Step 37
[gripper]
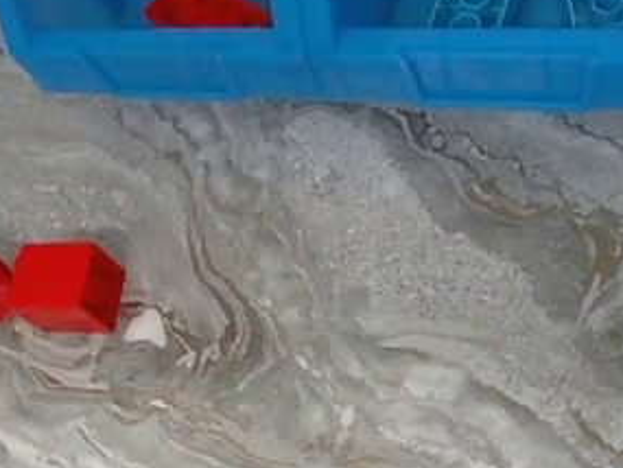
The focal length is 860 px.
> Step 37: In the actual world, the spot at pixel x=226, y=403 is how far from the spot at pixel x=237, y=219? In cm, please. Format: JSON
{"estimate_cm": 8.9}
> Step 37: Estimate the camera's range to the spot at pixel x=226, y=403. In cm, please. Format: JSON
{"estimate_cm": 35.8}
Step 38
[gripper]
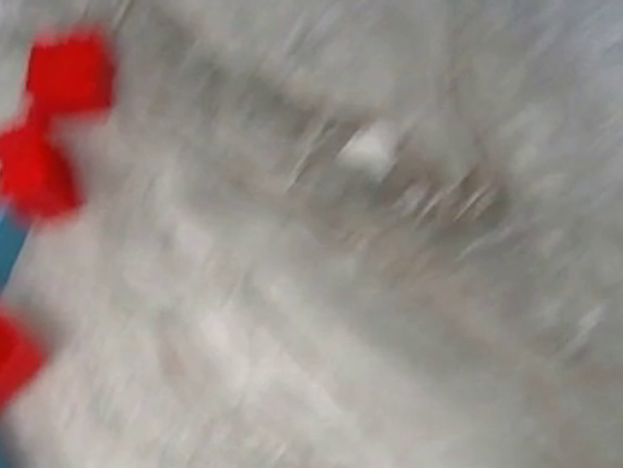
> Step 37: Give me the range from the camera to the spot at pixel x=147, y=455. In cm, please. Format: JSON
{"estimate_cm": 35.6}
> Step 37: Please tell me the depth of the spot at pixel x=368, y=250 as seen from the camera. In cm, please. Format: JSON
{"estimate_cm": 37.2}
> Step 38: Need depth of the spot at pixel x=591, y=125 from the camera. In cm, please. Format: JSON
{"estimate_cm": 32.3}
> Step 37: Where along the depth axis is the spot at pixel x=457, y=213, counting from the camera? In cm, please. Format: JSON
{"estimate_cm": 36.8}
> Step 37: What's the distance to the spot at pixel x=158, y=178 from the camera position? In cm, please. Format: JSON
{"estimate_cm": 42.4}
